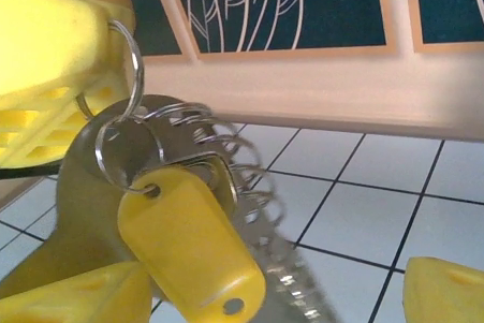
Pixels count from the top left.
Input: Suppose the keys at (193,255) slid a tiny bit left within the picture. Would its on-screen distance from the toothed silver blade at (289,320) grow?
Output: yes
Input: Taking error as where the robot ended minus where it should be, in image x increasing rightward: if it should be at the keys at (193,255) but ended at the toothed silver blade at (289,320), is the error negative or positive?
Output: positive
